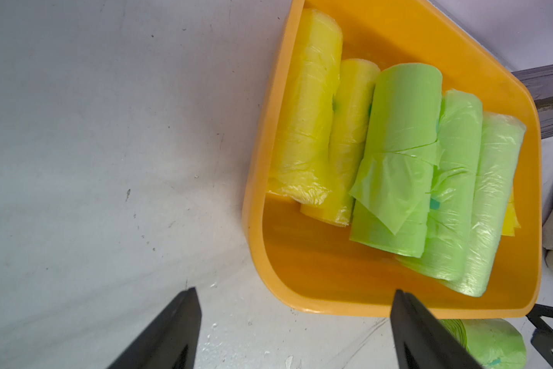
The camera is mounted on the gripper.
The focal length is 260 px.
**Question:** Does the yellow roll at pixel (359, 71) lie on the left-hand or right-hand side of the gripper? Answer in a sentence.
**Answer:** The lateral correction needed for the yellow roll at pixel (359, 71) is to the right.

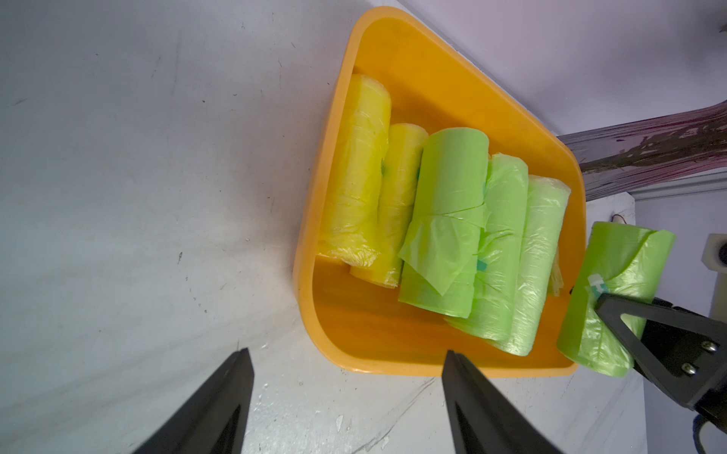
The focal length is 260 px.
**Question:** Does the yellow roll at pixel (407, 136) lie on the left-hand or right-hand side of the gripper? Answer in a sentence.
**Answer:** The lateral correction needed for the yellow roll at pixel (407, 136) is to the right.

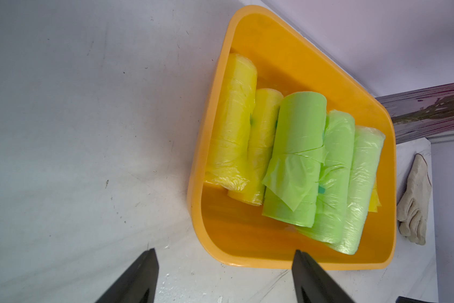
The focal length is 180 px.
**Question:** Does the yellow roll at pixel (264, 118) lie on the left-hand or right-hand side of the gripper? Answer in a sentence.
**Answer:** The lateral correction needed for the yellow roll at pixel (264, 118) is to the right.

